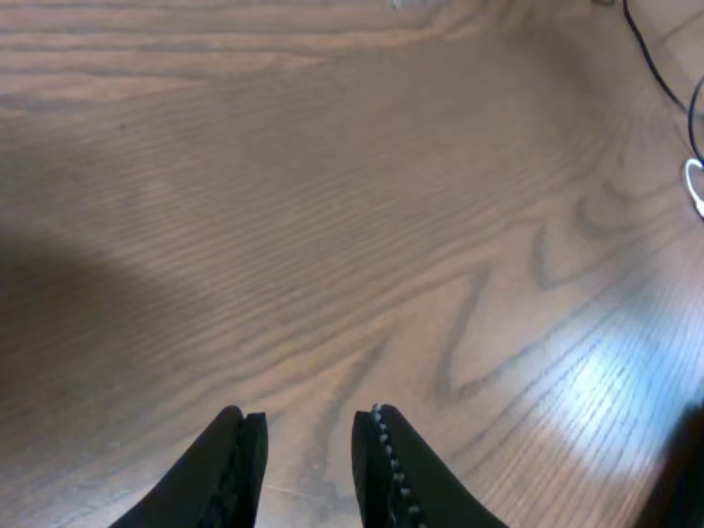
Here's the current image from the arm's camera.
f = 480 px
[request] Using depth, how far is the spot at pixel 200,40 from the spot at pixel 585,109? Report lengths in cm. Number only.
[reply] 41.2
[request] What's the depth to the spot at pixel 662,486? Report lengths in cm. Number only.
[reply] 35.5
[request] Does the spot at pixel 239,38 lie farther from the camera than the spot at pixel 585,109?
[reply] No.
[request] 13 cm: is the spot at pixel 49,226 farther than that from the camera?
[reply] Yes.
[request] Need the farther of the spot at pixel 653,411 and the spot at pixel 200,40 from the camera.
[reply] spot at pixel 653,411
